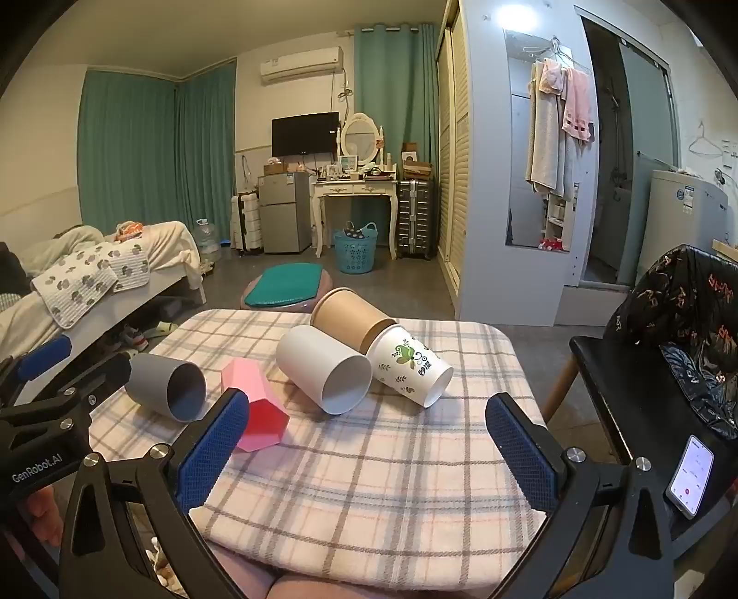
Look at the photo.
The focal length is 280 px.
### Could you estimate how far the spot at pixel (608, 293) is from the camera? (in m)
1.275

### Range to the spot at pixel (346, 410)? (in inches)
11.7

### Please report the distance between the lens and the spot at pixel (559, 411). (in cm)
86.4

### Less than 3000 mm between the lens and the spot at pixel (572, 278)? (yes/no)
Yes.

